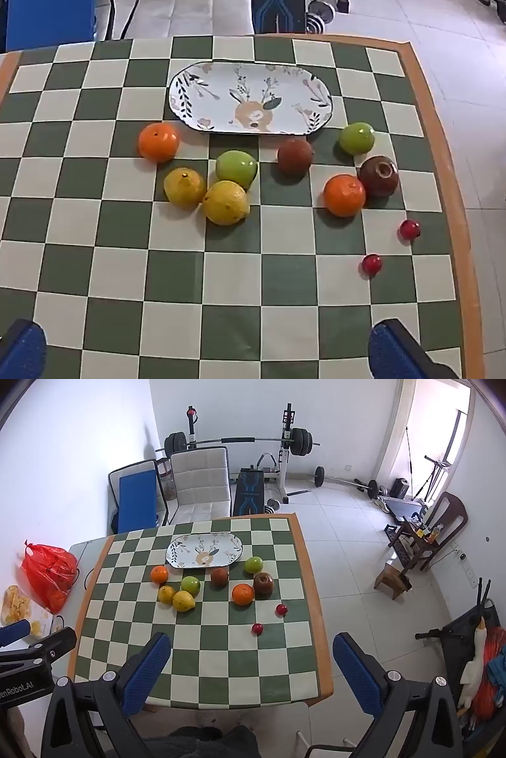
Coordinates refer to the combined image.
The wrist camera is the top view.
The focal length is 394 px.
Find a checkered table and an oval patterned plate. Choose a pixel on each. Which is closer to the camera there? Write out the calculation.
Checkered table: at (203, 285), depth ≈ 52.3 cm
Oval patterned plate: at (251, 99), depth ≈ 64.7 cm
Comparison: 52.3 < 64.7
Answer: checkered table
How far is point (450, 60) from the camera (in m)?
1.72
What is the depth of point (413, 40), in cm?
176.7
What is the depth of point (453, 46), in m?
1.77
